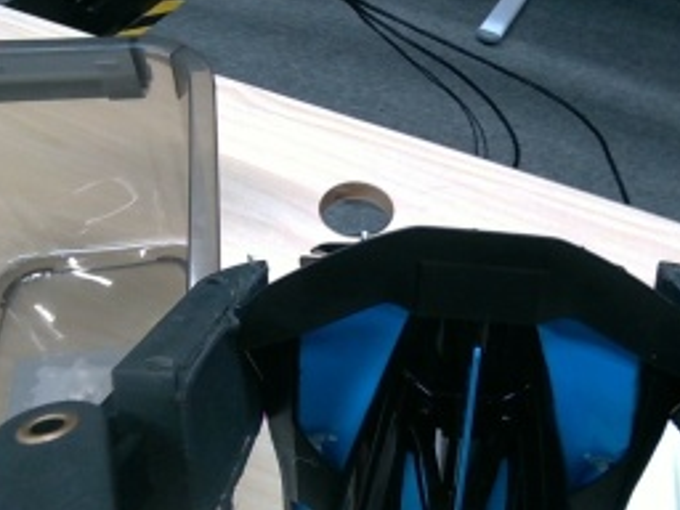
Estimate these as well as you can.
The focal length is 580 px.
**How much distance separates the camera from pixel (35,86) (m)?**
0.287 m

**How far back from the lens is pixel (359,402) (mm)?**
84 mm

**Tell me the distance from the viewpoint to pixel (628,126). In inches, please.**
55.2 in

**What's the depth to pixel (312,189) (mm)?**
399 mm

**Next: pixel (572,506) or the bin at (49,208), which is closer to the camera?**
pixel (572,506)

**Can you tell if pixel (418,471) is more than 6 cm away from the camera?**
yes

